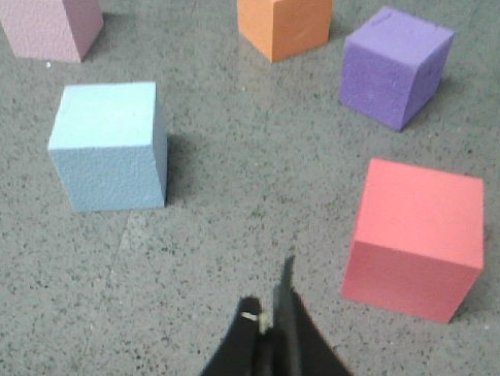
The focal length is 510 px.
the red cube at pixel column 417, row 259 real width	6.1 cm
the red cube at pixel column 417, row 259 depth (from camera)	24.9 cm
